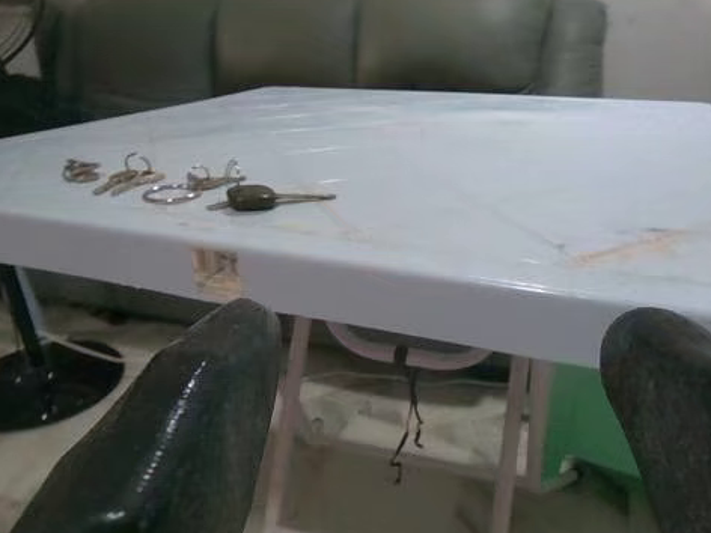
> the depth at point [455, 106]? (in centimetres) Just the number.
79.8
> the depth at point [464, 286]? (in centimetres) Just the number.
32.2
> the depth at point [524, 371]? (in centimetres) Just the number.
75.7
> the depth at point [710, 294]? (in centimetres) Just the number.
28.2
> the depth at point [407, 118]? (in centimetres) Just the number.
73.1
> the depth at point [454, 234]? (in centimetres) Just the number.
36.3
